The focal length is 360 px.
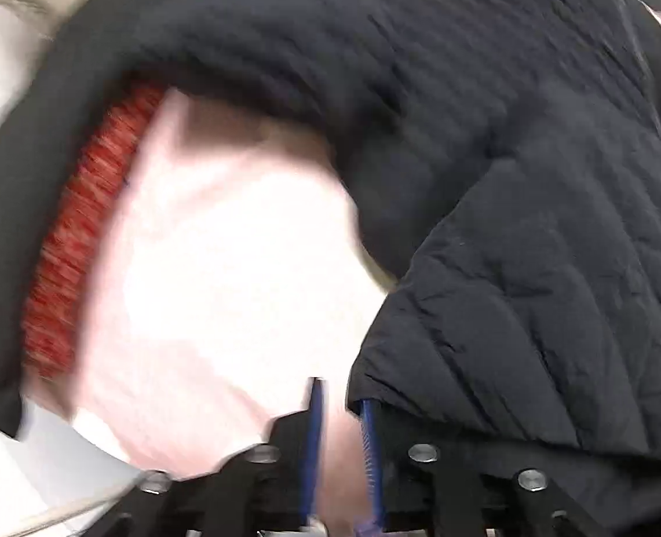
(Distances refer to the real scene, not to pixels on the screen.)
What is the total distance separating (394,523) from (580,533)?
0.037 metres

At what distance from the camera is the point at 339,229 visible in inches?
9.72

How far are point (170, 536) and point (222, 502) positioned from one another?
1.5cm

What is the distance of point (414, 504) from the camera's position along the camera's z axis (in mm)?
56

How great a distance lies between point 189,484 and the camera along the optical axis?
0.064 metres

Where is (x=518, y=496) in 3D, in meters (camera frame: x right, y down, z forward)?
(0.037, 0.044, 0.053)

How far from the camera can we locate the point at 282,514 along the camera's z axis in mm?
59

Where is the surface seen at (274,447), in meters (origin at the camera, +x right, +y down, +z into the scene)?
(-0.013, 0.041, 0.075)

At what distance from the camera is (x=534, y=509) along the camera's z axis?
0.159ft

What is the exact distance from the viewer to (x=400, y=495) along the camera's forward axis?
59 millimetres

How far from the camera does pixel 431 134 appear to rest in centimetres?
21.7

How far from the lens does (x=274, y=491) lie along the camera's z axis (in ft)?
0.210

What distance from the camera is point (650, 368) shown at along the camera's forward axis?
11.1 centimetres

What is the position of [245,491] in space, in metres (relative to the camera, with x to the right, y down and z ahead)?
(-0.018, 0.044, 0.061)
